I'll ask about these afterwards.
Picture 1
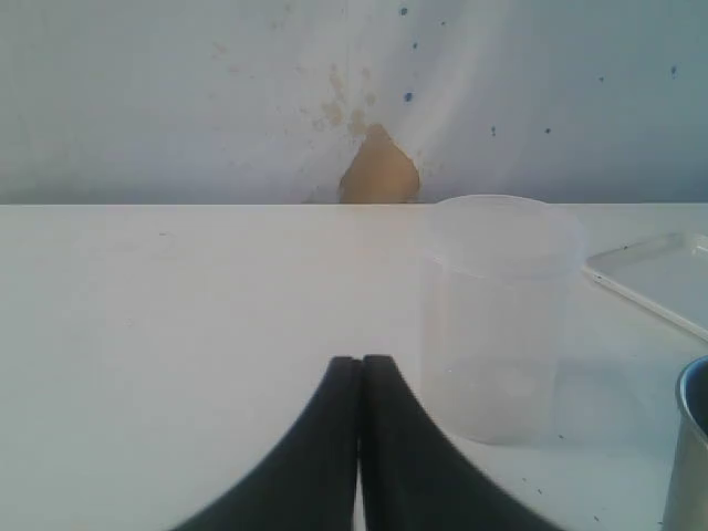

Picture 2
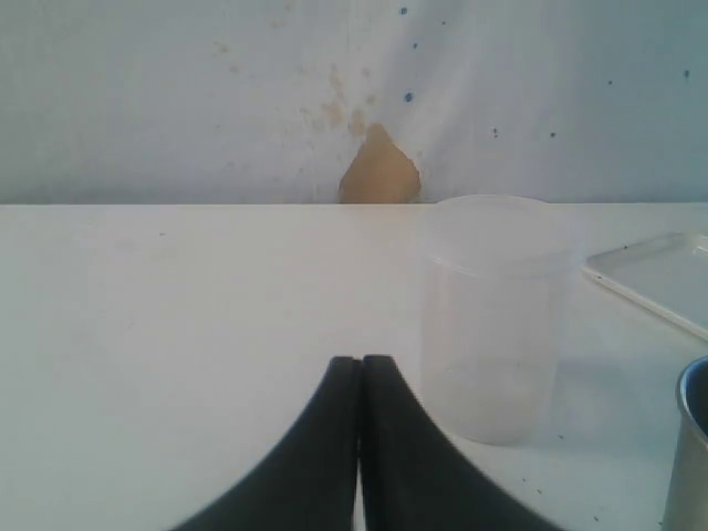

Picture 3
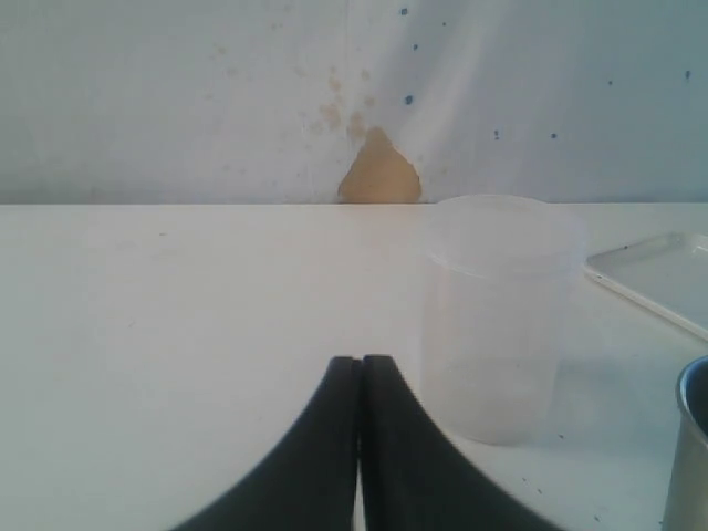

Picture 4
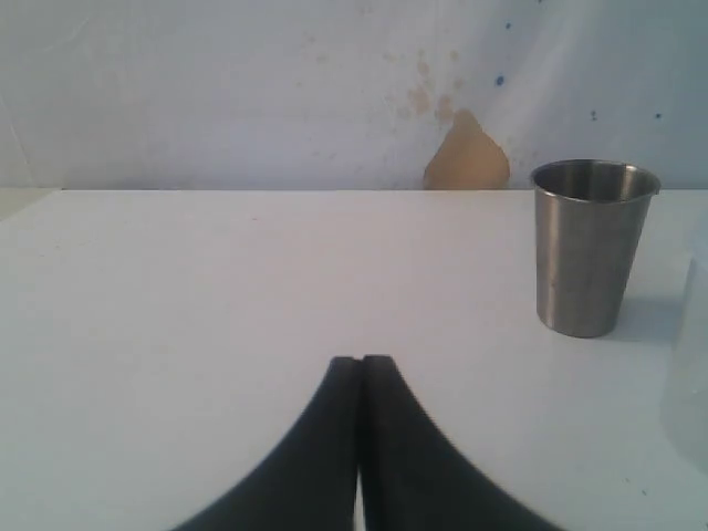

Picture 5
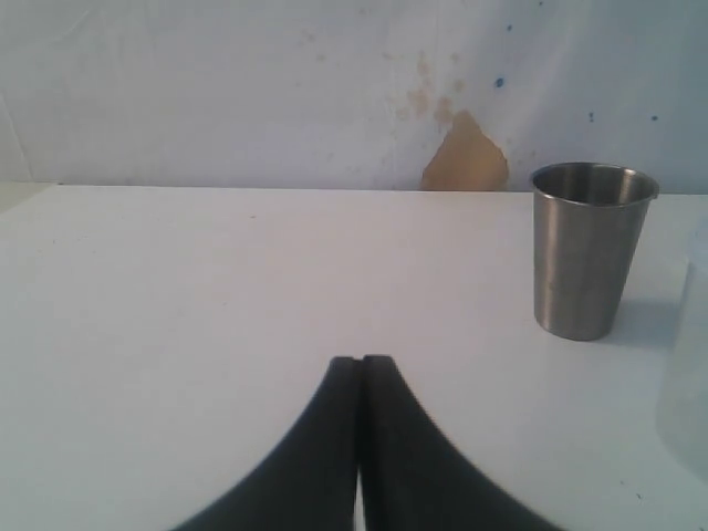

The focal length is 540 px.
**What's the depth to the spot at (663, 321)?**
approximately 453 millimeters

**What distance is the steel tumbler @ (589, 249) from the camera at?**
approximately 392 millimeters

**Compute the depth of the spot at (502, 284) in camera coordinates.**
approximately 514 millimeters

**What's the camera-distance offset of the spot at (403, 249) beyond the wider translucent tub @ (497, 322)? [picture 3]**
approximately 259 millimeters

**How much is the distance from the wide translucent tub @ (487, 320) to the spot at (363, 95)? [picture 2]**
approximately 365 millimeters

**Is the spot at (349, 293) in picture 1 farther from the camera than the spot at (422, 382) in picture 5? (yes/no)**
yes

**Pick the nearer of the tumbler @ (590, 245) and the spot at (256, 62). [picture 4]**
the tumbler @ (590, 245)

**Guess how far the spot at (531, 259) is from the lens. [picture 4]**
approximately 552 millimeters

